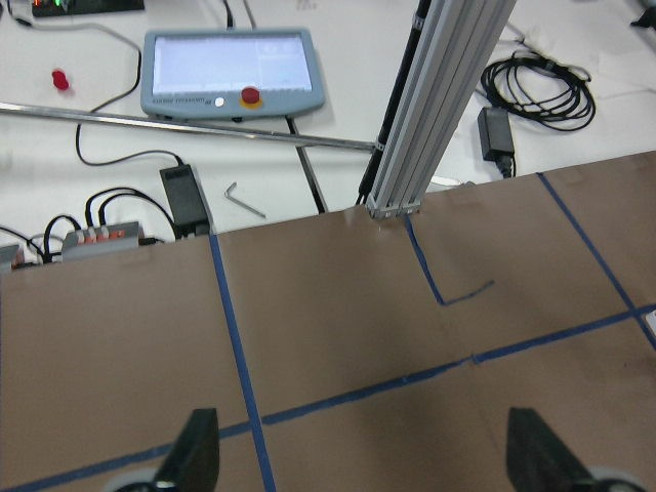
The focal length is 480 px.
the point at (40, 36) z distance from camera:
83.5 centimetres
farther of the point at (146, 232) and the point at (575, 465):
the point at (146, 232)
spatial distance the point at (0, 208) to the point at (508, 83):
88.4 centimetres
